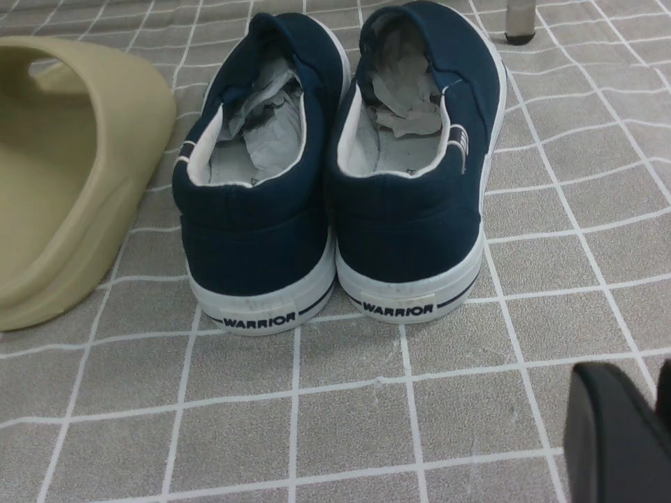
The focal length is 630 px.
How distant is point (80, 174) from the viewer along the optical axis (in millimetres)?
398

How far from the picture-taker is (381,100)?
0.331 meters

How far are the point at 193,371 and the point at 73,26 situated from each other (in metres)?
0.429

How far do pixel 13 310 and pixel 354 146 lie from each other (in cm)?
17.8

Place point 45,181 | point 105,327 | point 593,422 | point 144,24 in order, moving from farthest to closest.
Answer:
1. point 144,24
2. point 45,181
3. point 105,327
4. point 593,422

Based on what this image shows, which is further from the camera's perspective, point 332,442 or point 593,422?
point 332,442

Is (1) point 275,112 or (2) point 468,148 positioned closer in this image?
(2) point 468,148

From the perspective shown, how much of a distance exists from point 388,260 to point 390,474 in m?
0.085

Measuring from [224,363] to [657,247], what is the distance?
21.5 cm

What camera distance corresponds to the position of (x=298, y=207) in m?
0.263

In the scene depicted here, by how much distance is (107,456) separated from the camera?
0.262 metres

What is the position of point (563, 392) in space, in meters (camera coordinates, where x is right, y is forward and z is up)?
(0.093, 0.252, -0.057)

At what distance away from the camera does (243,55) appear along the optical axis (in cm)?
33.2

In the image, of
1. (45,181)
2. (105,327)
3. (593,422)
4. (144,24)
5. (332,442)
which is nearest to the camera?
(593,422)

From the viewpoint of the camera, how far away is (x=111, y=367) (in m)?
0.296

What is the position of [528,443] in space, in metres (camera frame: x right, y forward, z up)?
(0.074, 0.238, -0.074)

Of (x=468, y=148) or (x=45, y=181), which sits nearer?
(x=468, y=148)

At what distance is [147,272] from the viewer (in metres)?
0.339

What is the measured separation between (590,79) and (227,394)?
31.7 centimetres

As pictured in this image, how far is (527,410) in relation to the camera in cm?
24.9

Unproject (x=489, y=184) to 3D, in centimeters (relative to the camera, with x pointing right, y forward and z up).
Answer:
(8.8, 35.6, 3.8)

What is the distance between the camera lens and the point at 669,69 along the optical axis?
41.8 cm

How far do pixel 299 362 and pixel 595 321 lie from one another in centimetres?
13.3
